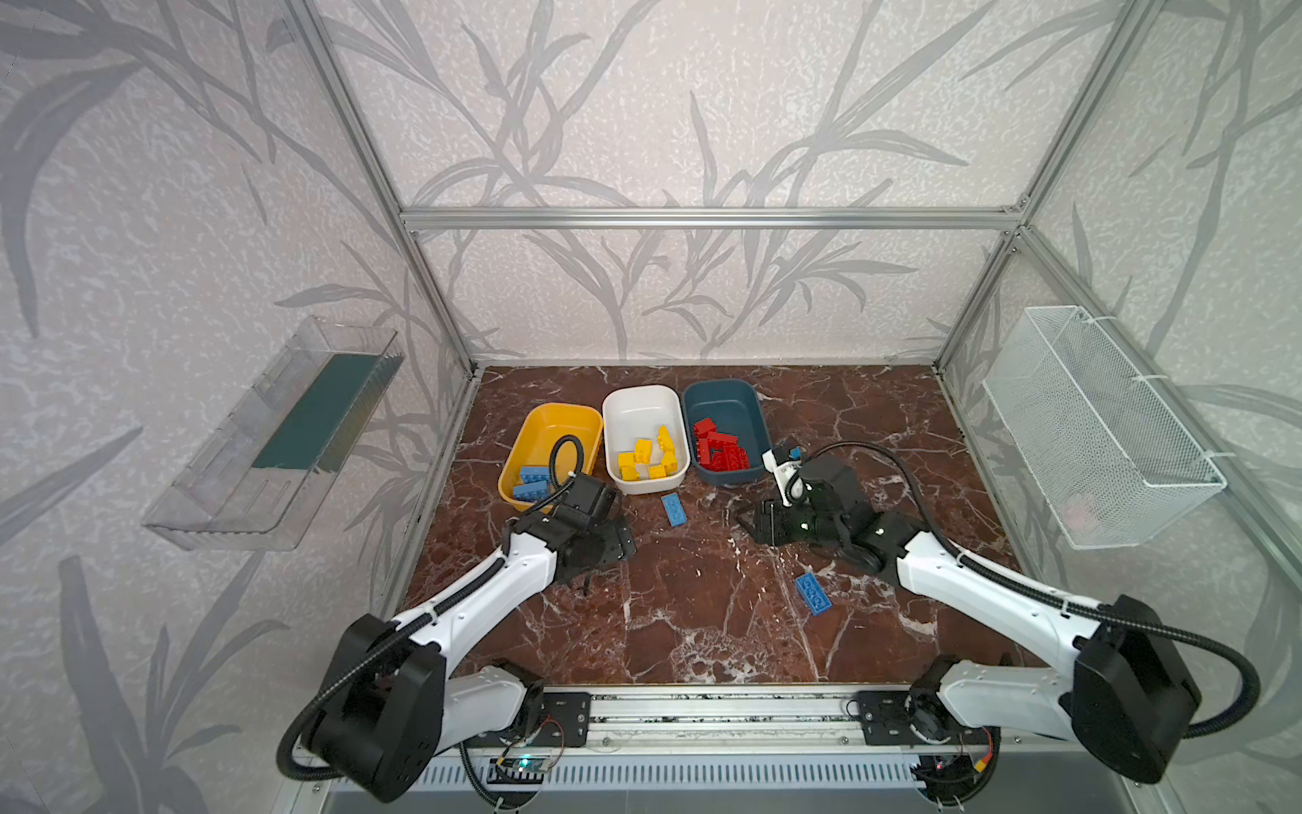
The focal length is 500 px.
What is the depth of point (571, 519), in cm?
67.4
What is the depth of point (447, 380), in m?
1.198
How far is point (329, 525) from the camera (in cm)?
80.9
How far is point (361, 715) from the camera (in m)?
0.425
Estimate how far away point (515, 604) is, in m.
0.547
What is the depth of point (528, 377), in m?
1.211
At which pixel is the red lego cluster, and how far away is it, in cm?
(717, 452), 103.8 cm
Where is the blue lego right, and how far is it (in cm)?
(807, 584), 86.7 cm
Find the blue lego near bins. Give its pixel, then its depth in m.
(675, 513), 0.970 m
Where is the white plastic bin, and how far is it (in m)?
(631, 414), 1.115 m
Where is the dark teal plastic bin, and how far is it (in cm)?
(737, 406), 113.6 cm
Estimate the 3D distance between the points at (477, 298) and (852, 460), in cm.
89.8
